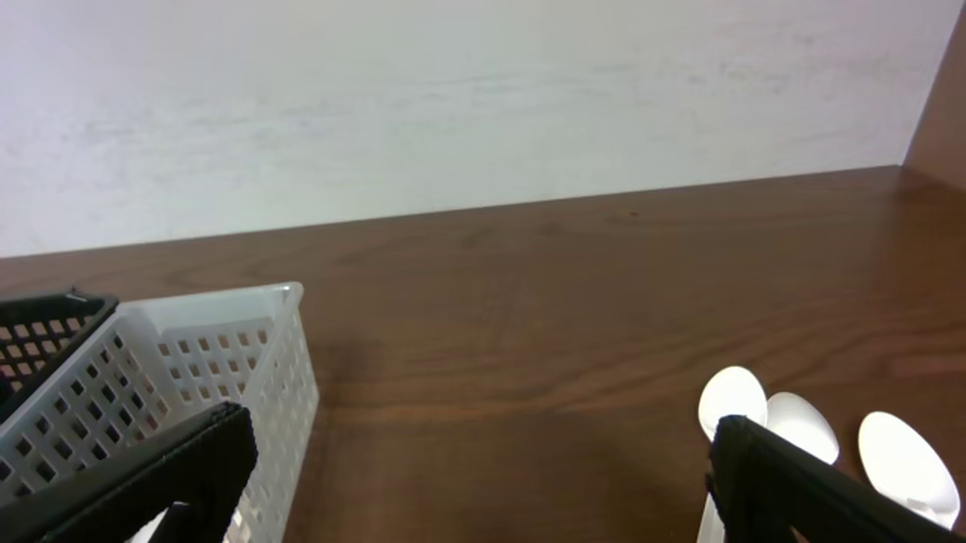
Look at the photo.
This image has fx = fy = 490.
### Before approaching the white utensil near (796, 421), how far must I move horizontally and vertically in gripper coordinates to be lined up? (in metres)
You'd move 0.186 m right and 0.129 m down.

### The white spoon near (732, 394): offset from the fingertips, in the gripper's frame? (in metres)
You'd move 0.156 m right, 0.123 m down and 0.170 m forward.

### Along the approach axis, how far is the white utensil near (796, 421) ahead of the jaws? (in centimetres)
Approx. 15.2 cm.

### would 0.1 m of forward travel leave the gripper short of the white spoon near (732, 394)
Yes

